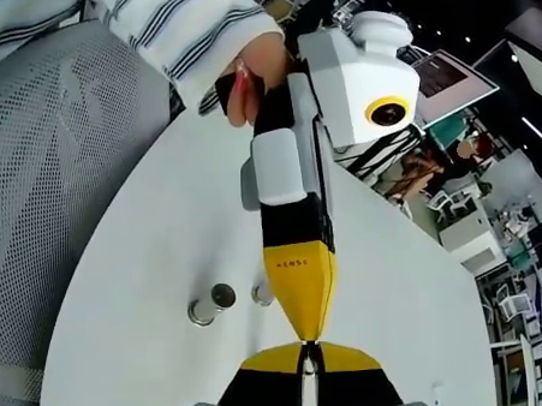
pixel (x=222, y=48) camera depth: 0.134 meters.
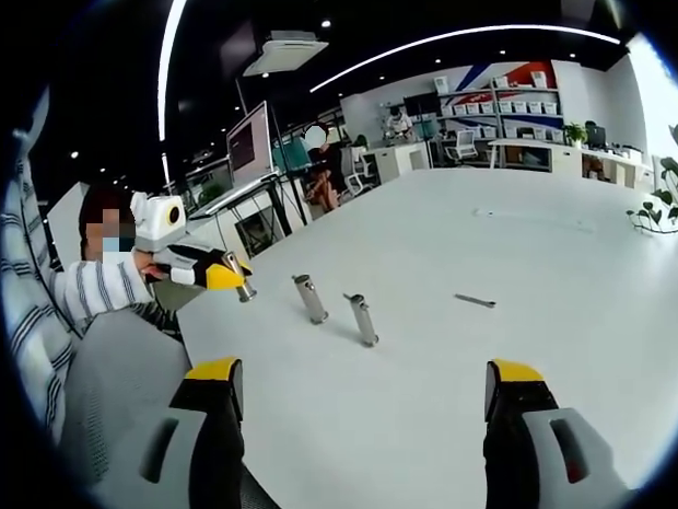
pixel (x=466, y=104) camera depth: 3.715 meters.
